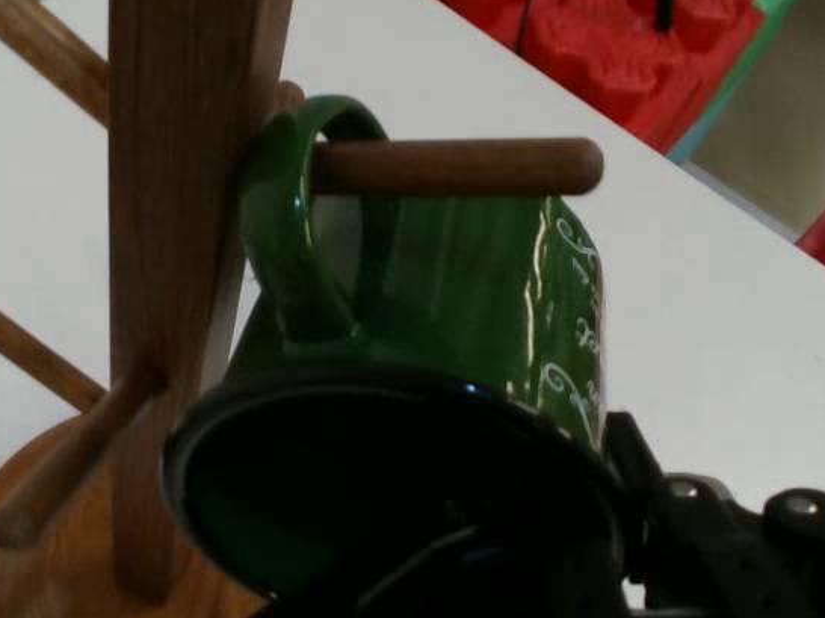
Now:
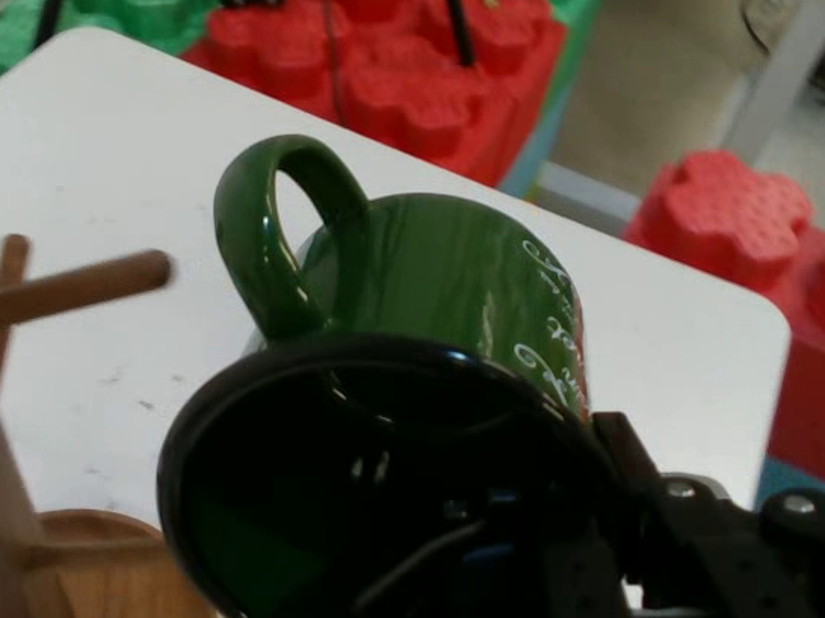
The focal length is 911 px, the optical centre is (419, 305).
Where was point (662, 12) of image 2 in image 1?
out of view
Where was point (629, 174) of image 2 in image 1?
[763, 190]
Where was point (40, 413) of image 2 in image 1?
hidden
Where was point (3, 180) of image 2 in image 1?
hidden
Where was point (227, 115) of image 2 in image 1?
[409, 23]
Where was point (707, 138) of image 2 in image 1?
out of view
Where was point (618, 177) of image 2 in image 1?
[752, 191]
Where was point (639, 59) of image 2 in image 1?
[797, 74]
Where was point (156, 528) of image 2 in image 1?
hidden
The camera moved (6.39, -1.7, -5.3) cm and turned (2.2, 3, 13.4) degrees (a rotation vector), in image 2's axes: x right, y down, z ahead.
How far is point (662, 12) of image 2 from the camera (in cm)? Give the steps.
Match in image 1: out of view, so can't triangulate
Depth: about 188.5 cm
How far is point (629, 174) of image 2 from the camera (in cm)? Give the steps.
Match in image 1: (763, 190)
Lens distortion: small
Without the rotation = (763, 190) rotated by (-2.2, -3, -13.4) degrees = (677, 158)
Shift in x = 677 - 629 = 48 px
Pixels from centre = 677 - 419 = 258 px
Depth = (focal length * move right - pixels from centre * move ahead) / shift = (911 * 6.39 - 258 * (-5.3)) / 48 = (5821.29 - (-1367.4)) / 48 = 7188.69 / 48 = 149.8 cm
